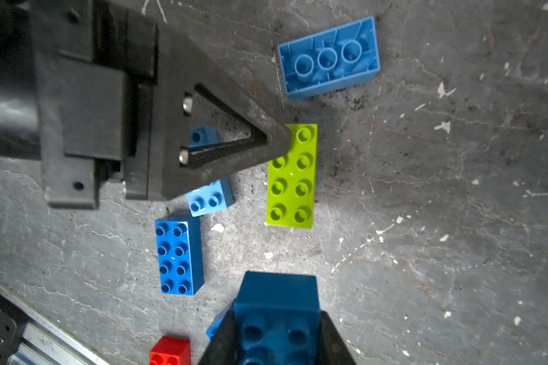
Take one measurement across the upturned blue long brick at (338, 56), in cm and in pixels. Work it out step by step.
Real size ~ 6.6 cm
Edge pixels: (281, 72), (377, 46)
Apparent size = sqrt((377 - 281)**2 + (72 - 46)**2) = 99 px
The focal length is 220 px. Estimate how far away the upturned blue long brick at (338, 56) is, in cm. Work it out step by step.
Distance from the camera = focal length * real size / apparent size = 220 * 6.6 / 99 = 14.7 cm
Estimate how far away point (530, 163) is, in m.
0.16
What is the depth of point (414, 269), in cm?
18.2
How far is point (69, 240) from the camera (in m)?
0.23
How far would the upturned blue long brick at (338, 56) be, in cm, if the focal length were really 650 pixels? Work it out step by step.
Distance from the camera = focal length * real size / apparent size = 650 * 6.6 / 99 = 43.3 cm
